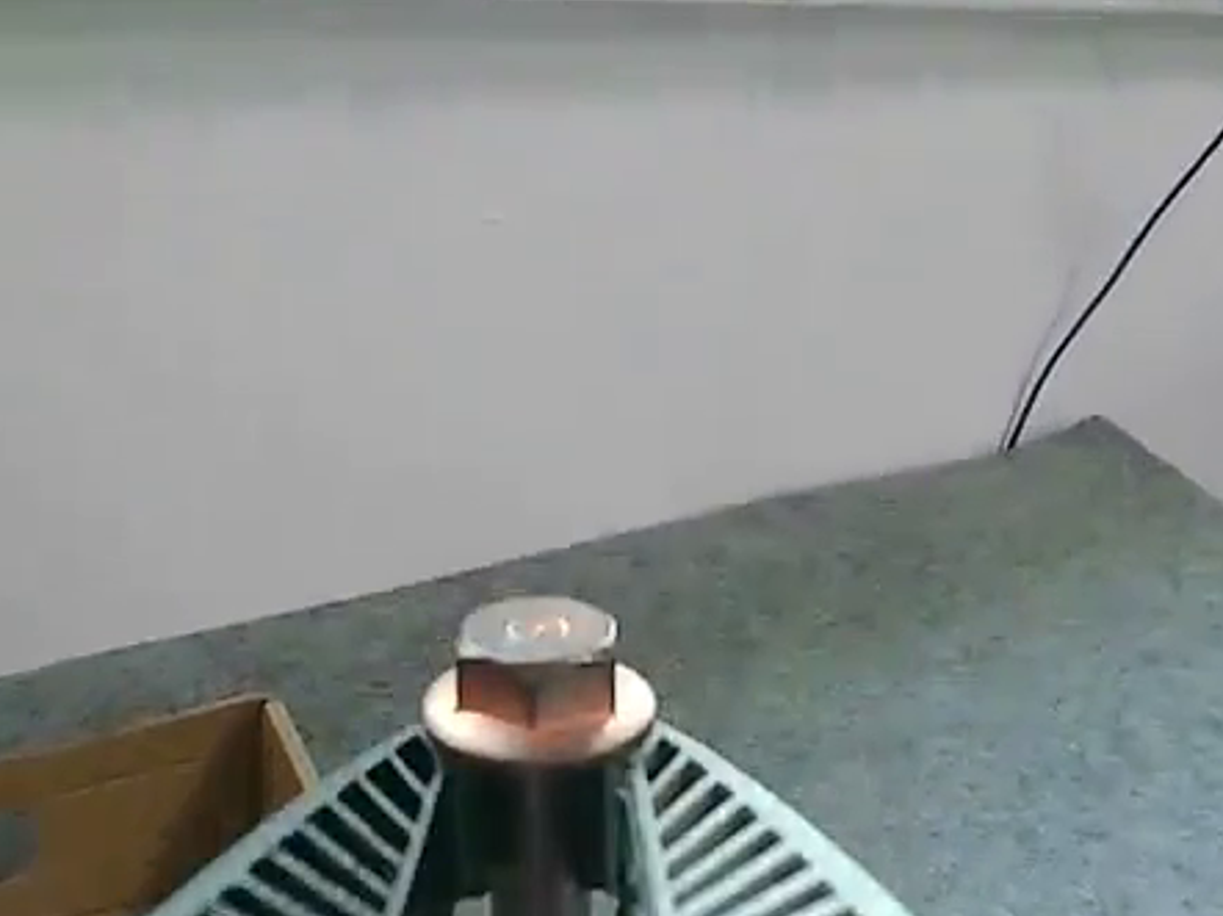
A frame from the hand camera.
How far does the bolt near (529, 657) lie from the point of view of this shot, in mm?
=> Looks like 112 mm.
